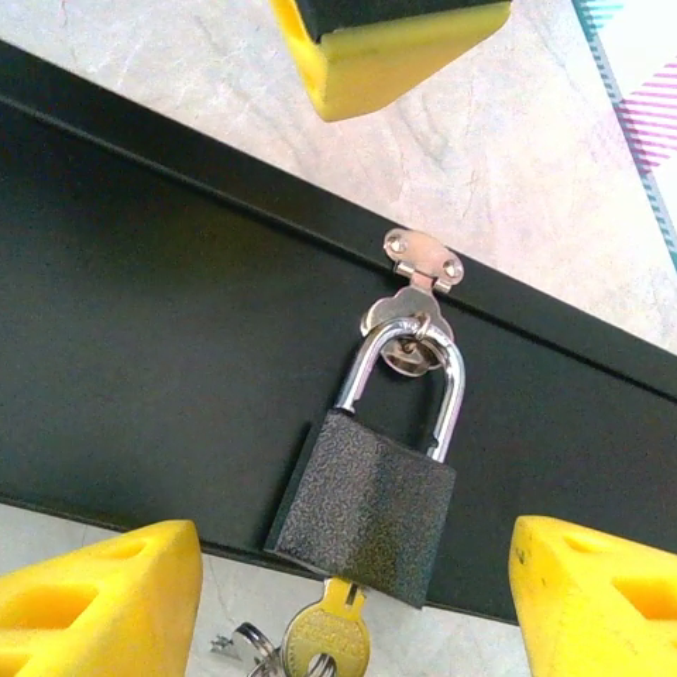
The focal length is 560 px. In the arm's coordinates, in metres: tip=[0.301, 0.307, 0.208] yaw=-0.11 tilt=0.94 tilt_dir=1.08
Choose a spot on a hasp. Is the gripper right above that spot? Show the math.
Hasp: at (421, 261)
Where the gripper would land: (328, 551)
Gap right in the picture ~ 0.026 m
Gap up in the picture ~ 0.068 m
Picture right, in the arm's axes = (cos(yaw), sin(yaw)) = (cos(-0.11), sin(-0.11)) = (0.994, -0.110)
Picture up, in the arm's axes = (-sin(yaw), cos(yaw)) = (0.110, 0.994)
Move = gap right * picture right + gap up * picture up = 0.026 * (0.994, -0.110) + 0.068 * (0.110, 0.994) = (0.033, 0.065) m
New position = tip + move = (0.301, 0.307) + (0.033, 0.065) = (0.334, 0.372) m
Length of the move = sqrt(0.033**2 + 0.065**2) = 0.073 m
Lined up (within 0.02 m)? 0.073 >= 0.02, so no
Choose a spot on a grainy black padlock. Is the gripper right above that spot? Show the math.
Grainy black padlock: at (374, 501)
Where the gripper would land: (328, 551)
Gap right in the picture ~ 0.010 m
Gap up in the picture ~ 0.010 m
Picture right, in the arm's axes = (cos(yaw), sin(yaw)) = (cos(-0.11), sin(-0.11)) = (0.994, -0.110)
Picture up, in the arm's axes = (-sin(yaw), cos(yaw)) = (0.110, 0.994)
Move = gap right * picture right + gap up * picture up = 0.010 * (0.994, -0.110) + 0.010 * (0.110, 0.994) = (0.011, 0.009) m
New position = tip + move = (0.301, 0.307) + (0.011, 0.009) = (0.312, 0.316) m
Length of the move = sqrt(0.011**2 + 0.009**2) = 0.014 m
Lined up (within 0.02 m)? 0.014 < 0.02, so yes
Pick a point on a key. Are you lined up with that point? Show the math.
Key: at (325, 642)
Where the gripper would land: (328, 551)
Gap right in the picture ~ 0.003 m
Gap up in the picture ~ -0.015 m
Picture right, in the arm's axes = (cos(yaw), sin(yaw)) = (cos(-0.11), sin(-0.11)) = (0.994, -0.110)
Picture up, in the arm's axes = (-sin(yaw), cos(yaw)) = (0.110, 0.994)
Move = gap right * picture right + gap up * picture up = 0.003 * (0.994, -0.110) + (-0.015) * (0.110, 0.994) = (0.001, -0.015) m
New position = tip + move = (0.301, 0.307) + (0.001, -0.015) = (0.302, 0.292) m
Length of the move = sqrt(0.001**2 + (-0.015)**2) = 0.015 m
Lined up (within 0.02 m)? 0.015 < 0.02, so yes
